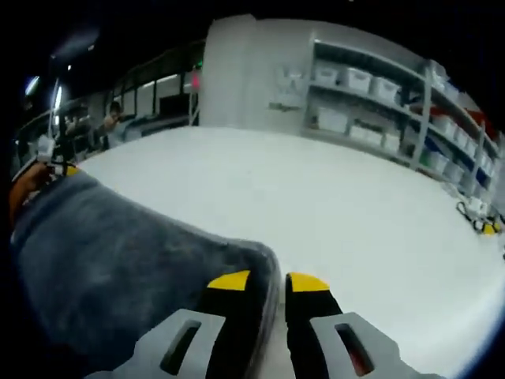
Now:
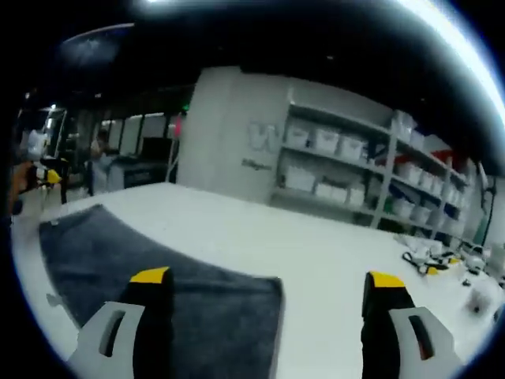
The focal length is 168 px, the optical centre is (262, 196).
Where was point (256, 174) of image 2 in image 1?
[285, 115]
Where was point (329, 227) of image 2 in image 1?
[379, 162]
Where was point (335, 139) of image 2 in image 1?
[368, 79]
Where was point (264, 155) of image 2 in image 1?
[291, 96]
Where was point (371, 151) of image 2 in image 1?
[404, 98]
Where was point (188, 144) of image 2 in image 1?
[208, 93]
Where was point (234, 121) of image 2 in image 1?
[255, 64]
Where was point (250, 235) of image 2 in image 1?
[293, 160]
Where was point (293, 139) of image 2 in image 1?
[322, 78]
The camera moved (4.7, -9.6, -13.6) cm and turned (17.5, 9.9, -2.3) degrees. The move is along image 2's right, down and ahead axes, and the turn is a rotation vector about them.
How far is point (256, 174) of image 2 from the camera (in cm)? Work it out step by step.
Match in image 1: (285, 115)
Lens distortion: too large to triangulate
Depth by eye ≈ 302.2 cm
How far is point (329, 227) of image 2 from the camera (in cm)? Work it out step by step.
Match in image 1: (379, 162)
Lens distortion: too large to triangulate
Depth by eye ≈ 79.6 cm
